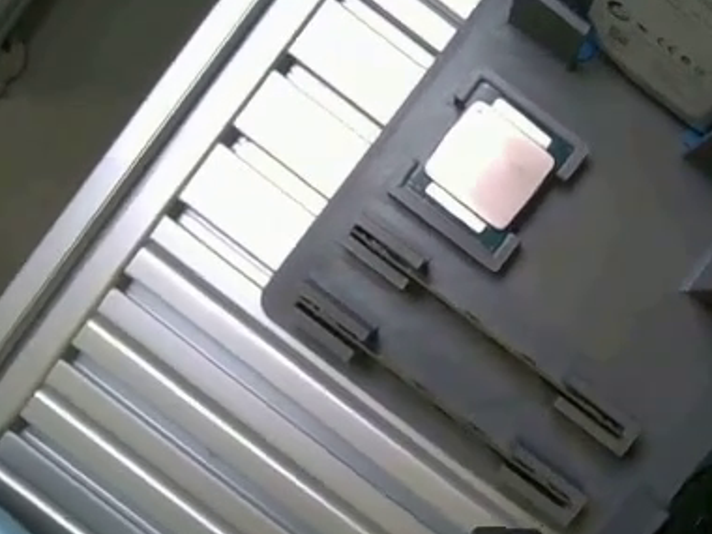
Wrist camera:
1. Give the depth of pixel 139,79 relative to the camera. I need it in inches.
Roughly 49.1 in.
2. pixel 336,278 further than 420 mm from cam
Nope.
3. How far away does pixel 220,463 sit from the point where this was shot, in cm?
Roughly 33.5 cm.
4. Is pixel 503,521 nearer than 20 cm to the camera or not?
Nope.
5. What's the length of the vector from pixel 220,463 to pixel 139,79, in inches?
Roughly 40.4 in.
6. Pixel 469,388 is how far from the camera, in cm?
Roughly 30.9 cm.
